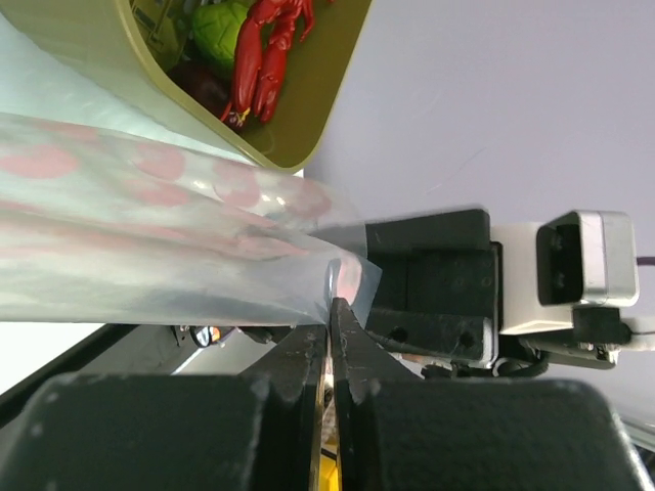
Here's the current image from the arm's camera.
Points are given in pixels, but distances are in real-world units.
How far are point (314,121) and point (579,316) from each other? approx. 32.9 centimetres
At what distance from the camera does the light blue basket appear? I'd need a view that shows the light blue basket, and this one doesn't.
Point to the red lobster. (268,51)
